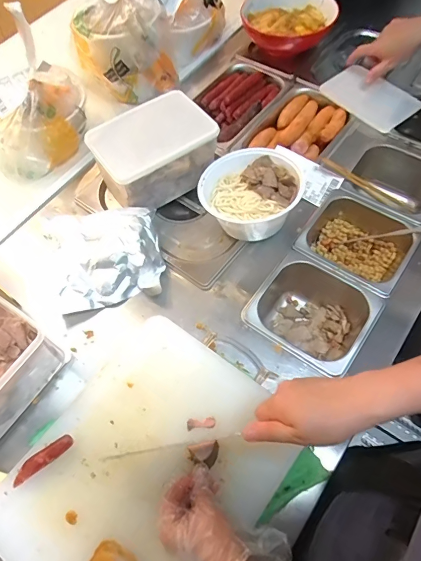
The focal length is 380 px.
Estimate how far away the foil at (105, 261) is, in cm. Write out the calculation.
Opposite edges: (50, 276), (163, 258)
Actual size ≈ 19.0 cm
Size in pixels = √((163 - 50)² + (276 - 258)²) = 114 px
Depth = focal length · actual size / size in pixels = 380 · 19.0 / 114 = 63.3 cm
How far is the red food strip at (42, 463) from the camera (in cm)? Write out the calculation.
Opposite edges: (13, 481), (72, 438)
Actual size ≈ 9.4 cm
Size in pixels = √((72 - 13)² + (481 - 438)²) = 73 px
Depth = focal length · actual size / size in pixels = 380 · 9.4 / 73 = 48.9 cm
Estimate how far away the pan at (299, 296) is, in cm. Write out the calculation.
Opposite edges: (262, 283), (363, 344)
Actual size ≈ 19.9 cm
Size in pixels = √((363 - 262)² + (344 - 283)²) = 118 px
Depth = focal length · actual size / size in pixels = 380 · 19.9 / 118 = 64.1 cm
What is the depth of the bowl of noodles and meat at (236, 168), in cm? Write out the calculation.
Opposite edges: (196, 191), (303, 191)
Actual size ≈ 18.4 cm
Size in pixels = 303 - 196 = 107 px
Depth = focal length · actual size / size in pixels = 380 · 18.4 / 107 = 65.3 cm
